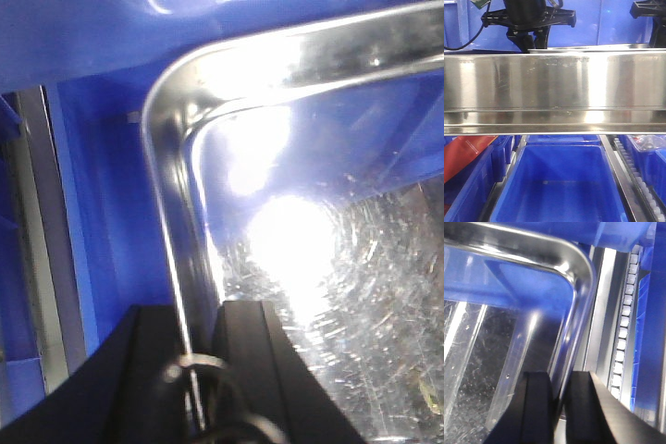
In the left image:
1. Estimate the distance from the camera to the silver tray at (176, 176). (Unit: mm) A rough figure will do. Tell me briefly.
Its depth is about 155 millimetres.
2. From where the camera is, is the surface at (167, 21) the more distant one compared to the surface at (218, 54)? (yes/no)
no
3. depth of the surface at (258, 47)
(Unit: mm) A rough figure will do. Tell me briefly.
Estimated at 141 millimetres.
